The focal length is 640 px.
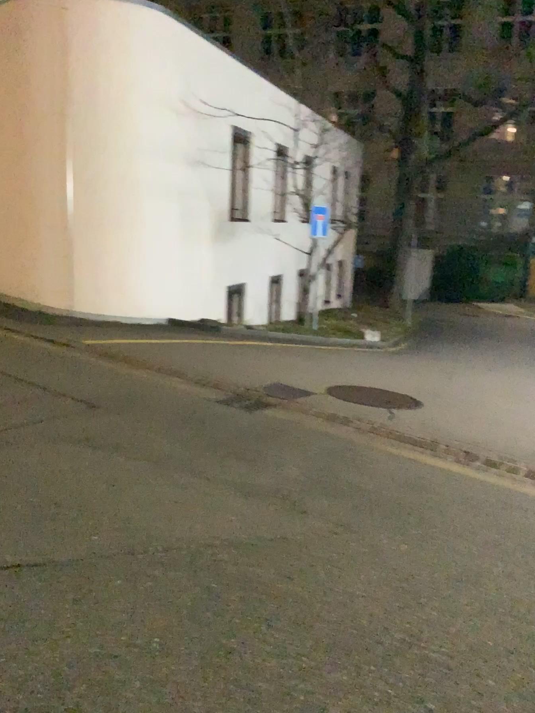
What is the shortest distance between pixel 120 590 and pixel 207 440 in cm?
207

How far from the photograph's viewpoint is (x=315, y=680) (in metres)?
2.37

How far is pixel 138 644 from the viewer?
247 centimetres

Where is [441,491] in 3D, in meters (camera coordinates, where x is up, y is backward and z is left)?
(-0.89, -4.22, -1.14)

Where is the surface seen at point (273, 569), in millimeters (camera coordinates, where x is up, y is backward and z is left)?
(-1029, -3092, -29)

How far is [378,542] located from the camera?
3.45 m

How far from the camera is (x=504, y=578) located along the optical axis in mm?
3206

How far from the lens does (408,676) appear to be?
2438mm

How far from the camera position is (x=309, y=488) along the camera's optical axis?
161 inches

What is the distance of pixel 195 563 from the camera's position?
10.1 feet

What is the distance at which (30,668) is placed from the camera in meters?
2.30

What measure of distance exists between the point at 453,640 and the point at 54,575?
5.74 feet

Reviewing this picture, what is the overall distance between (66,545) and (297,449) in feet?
6.84

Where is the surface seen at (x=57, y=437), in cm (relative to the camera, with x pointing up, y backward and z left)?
(-58, -457, 151)

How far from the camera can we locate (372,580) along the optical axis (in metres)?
3.06

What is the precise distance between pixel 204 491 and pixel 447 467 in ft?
6.09

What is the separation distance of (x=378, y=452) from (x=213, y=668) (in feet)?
8.97

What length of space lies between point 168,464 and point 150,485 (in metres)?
0.37
